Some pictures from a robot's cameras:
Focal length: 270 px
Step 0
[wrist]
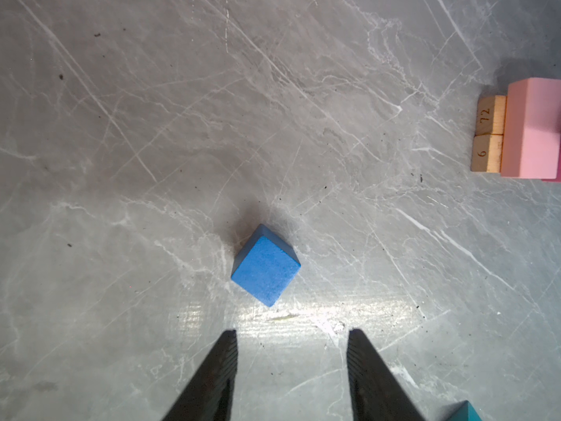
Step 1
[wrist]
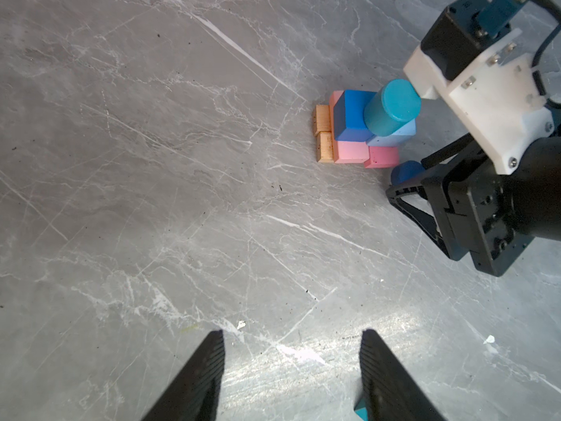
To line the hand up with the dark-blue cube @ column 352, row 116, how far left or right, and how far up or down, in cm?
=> right by 4.9 cm / up by 4.5 cm
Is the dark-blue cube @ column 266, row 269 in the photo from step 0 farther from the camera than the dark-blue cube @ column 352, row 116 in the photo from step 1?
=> no
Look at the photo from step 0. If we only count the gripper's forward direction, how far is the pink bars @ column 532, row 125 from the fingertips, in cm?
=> 11.0 cm
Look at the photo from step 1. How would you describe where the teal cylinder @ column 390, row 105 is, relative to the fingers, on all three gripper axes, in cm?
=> right by 6.9 cm / up by 5.7 cm / forward by 12.5 cm
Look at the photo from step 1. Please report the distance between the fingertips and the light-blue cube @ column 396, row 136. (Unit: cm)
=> 17.4 cm
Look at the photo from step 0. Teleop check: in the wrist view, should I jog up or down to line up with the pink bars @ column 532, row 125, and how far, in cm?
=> up by 4.8 cm
